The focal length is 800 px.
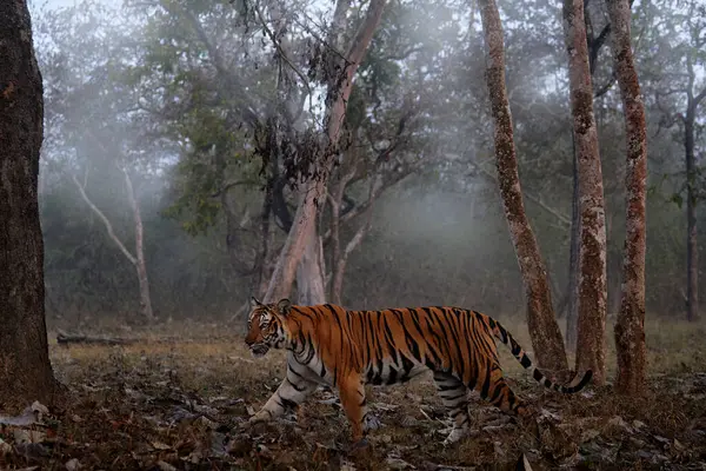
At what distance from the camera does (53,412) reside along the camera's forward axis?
6.23 meters

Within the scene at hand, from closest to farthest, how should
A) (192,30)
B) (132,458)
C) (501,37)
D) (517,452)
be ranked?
(132,458), (517,452), (501,37), (192,30)

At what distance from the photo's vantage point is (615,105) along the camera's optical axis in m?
25.3

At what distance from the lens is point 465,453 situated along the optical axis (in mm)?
6320

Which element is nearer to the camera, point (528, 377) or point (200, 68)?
point (528, 377)

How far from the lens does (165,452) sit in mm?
5148

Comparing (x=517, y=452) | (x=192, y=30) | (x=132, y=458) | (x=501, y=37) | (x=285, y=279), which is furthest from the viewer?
(x=192, y=30)

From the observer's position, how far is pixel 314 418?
7562mm

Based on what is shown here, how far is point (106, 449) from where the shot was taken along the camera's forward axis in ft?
16.9

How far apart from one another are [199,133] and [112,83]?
6.16m

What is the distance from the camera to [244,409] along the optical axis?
7.73 m

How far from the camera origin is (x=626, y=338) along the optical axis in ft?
29.7

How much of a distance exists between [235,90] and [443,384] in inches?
577

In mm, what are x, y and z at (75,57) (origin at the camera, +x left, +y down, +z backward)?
(9458, -6084, -27438)

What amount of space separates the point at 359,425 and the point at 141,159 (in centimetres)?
2749

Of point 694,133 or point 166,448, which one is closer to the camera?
point 166,448

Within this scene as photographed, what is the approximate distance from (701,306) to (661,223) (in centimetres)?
340

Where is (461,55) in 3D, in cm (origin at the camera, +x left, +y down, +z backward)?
(-330, -544, -2439)

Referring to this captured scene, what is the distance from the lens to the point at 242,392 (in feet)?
30.4

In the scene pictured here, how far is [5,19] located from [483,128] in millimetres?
20485

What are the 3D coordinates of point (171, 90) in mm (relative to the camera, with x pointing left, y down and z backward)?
(4897, -3915, -21656)

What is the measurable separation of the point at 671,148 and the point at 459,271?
934 centimetres

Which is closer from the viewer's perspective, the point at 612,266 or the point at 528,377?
the point at 528,377
